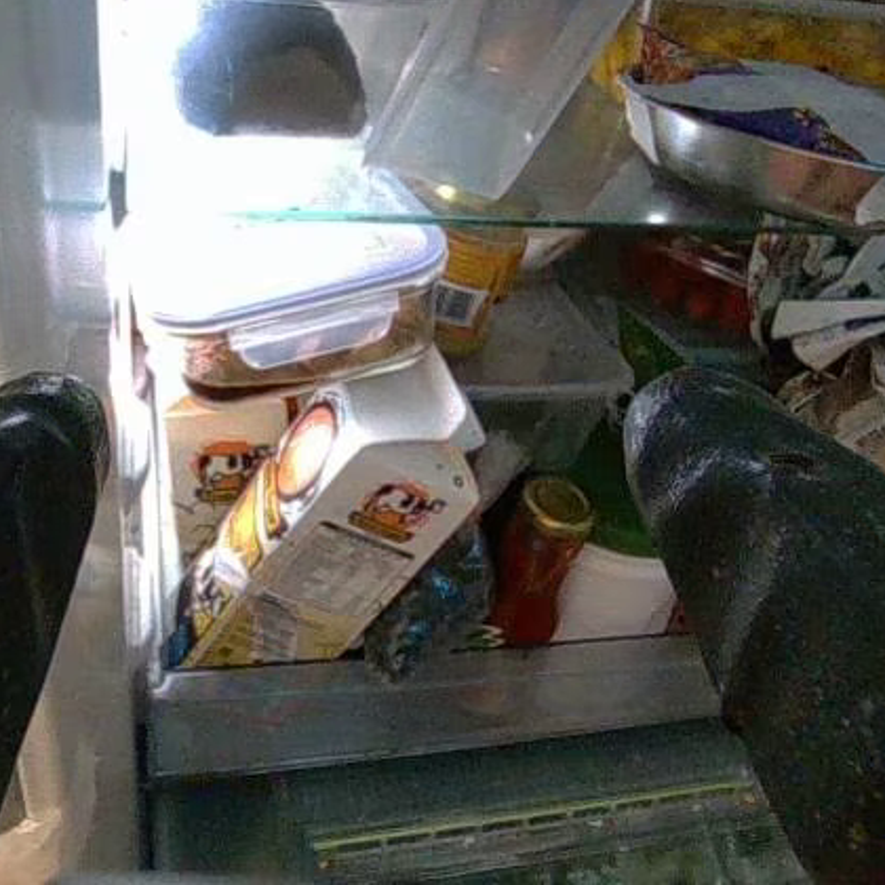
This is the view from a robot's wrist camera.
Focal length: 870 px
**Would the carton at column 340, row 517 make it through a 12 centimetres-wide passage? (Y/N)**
Y

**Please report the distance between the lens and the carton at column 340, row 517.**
The carton at column 340, row 517 is at a depth of 0.381 metres.

